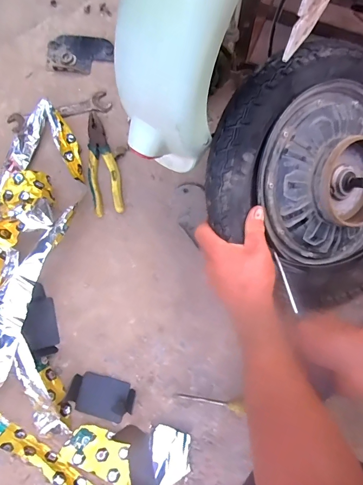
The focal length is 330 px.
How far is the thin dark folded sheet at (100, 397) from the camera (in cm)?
54.1
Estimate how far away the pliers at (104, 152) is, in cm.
62.3
